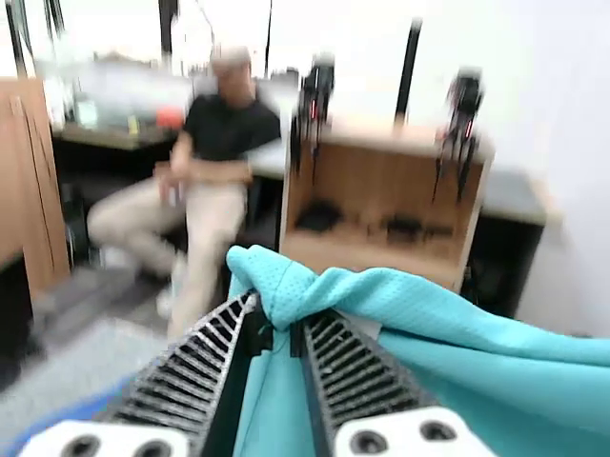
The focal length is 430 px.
Check the photo: how much farther is the point at (399,28) than the point at (501,233)? -> 35 cm
what depth is the point at (457,46) at -> 165 cm
Who's closer to the camera, the point at (600,188) or the point at (103,66)? -> the point at (600,188)
Between the point at (103,66) and the point at (457,46), how far is it? -> 161 cm
I'd like the distance from the camera to the point at (158,201). -> 163 cm
So how far away from us is the point at (172,268) in this picture? -> 174 cm
